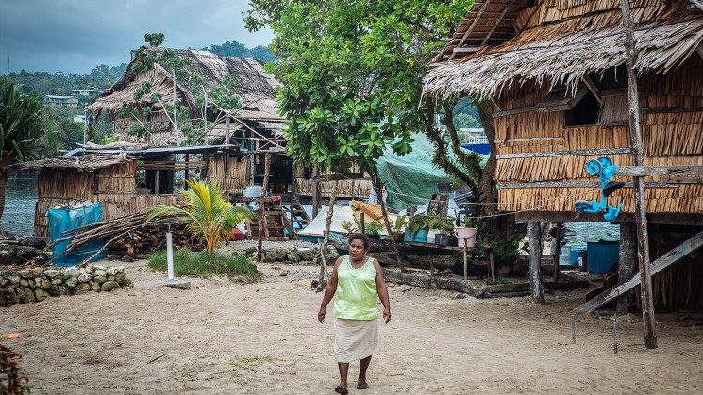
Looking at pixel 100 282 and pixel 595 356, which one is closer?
pixel 595 356

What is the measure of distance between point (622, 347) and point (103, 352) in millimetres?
6344

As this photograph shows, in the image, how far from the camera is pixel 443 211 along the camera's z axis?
19576mm

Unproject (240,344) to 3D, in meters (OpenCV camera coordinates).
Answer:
(-1.43, 1.89, 9.64)

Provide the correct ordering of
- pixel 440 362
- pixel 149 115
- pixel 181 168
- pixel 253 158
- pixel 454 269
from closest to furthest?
pixel 440 362
pixel 454 269
pixel 181 168
pixel 253 158
pixel 149 115

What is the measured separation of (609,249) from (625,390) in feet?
36.6

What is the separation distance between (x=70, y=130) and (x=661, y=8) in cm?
3413

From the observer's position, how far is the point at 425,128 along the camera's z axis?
53.0ft

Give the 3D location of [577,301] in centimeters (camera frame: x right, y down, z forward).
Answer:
(404, 185, 1341)

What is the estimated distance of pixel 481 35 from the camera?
42.7ft

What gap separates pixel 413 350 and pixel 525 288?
219 inches

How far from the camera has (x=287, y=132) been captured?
15900 mm

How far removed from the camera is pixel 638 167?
8.82 meters

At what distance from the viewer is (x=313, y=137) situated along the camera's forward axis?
1535cm

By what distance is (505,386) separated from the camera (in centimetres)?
727

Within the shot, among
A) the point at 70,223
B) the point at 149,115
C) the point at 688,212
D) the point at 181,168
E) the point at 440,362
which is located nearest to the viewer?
the point at 440,362

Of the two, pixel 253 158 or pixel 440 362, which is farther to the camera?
pixel 253 158

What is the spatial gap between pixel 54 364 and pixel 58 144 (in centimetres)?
1435

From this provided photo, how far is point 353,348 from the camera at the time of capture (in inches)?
273

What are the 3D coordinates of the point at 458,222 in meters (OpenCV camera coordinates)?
(2.22, 0.53, 15.63)

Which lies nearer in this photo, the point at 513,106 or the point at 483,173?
the point at 513,106

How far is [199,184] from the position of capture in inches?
639

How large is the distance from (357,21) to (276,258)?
7.04m
